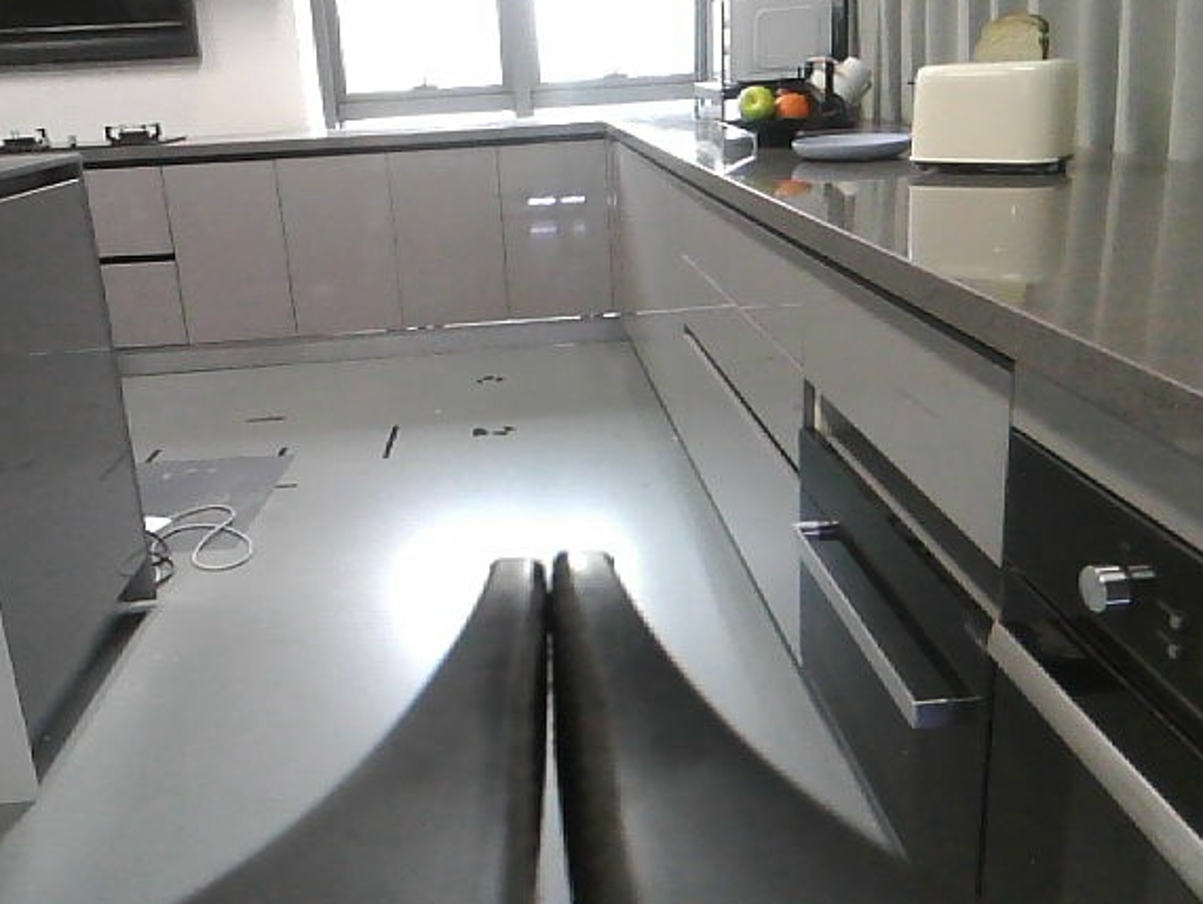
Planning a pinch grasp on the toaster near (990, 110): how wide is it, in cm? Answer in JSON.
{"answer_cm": 13.7}
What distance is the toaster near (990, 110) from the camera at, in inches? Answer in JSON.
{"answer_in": 58.7}
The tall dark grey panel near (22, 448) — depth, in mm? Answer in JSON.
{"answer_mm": 1645}
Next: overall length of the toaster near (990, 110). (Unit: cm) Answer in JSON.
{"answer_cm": 22.6}
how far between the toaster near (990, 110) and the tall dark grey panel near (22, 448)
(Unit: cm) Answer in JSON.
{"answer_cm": 153.6}
